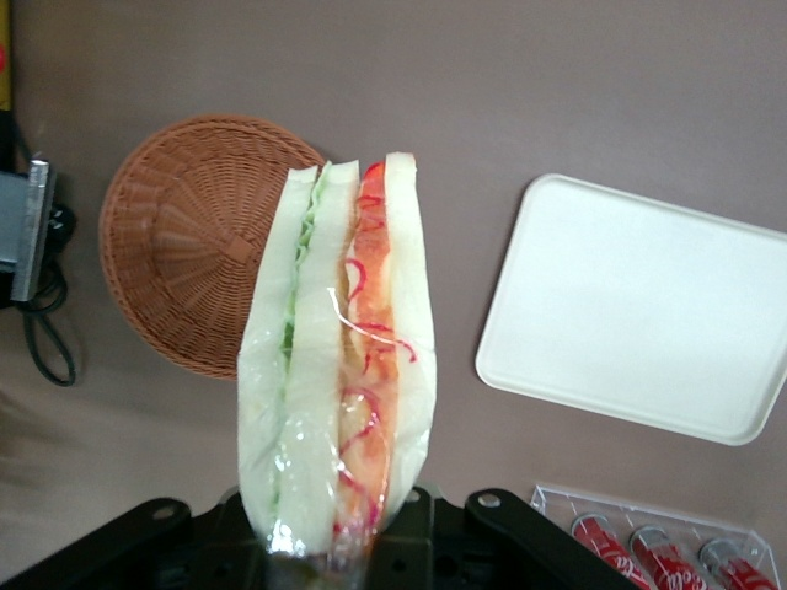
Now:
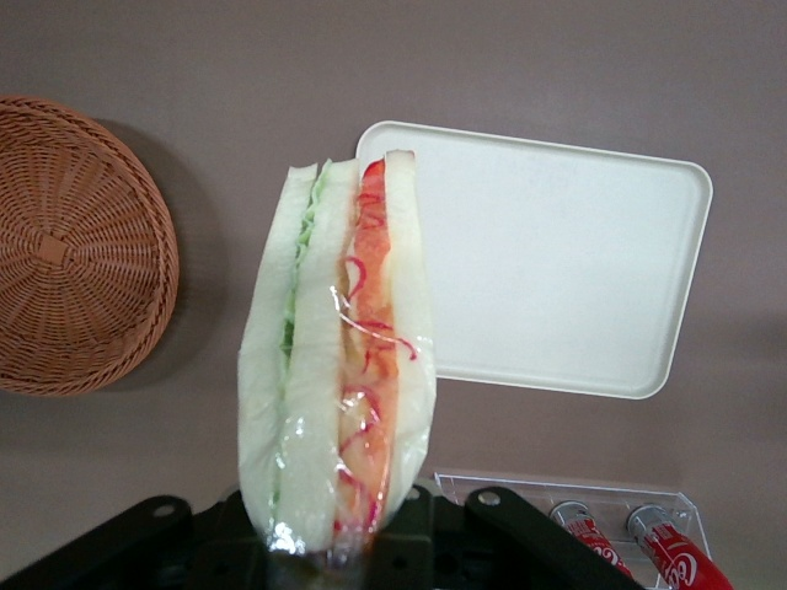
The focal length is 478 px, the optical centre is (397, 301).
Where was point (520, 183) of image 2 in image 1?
[660, 243]
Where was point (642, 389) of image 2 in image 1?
[735, 435]
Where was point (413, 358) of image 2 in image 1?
moved
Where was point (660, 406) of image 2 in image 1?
[749, 453]
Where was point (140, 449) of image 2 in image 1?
hidden
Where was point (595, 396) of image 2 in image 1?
[691, 436]
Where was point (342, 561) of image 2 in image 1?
moved
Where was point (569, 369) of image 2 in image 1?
[673, 410]
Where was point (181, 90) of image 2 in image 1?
[374, 122]
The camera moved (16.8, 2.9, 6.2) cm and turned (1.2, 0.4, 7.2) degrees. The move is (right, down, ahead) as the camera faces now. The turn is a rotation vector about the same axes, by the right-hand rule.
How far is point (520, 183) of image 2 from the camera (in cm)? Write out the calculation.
Match in image 1: (660, 243)
Lens distortion: small
With the camera's turn undone = (660, 243) rotated by (-1.2, -0.4, -7.2) degrees = (646, 221)
Parallax in x = 646 - 520 = 126 px
Pixels from centre = 646 - 397 = 249 px
Depth = (focal length * move right - pixels from centre * move ahead) / parallax = (478 * 16.8 - 249 * 6.2) / 126 = (8030.4 - 1543.8) / 126 = 6486.6 / 126 = 51.5 cm
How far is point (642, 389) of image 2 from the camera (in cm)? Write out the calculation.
Match in image 1: (735, 435)
Lens distortion: small
With the camera's turn undone = (735, 435) rotated by (-1.2, -0.4, -7.2) degrees = (746, 402)
Parallax in x = 746 - 642 = 104 px
Pixels from centre = 746 - 397 = 349 px
Depth = (focal length * move right - pixels from centre * move ahead) / parallax = (478 * 16.8 - 349 * 6.2) / 104 = (8030.4 - 2163.8) / 104 = 5866.6 / 104 = 56.4 cm
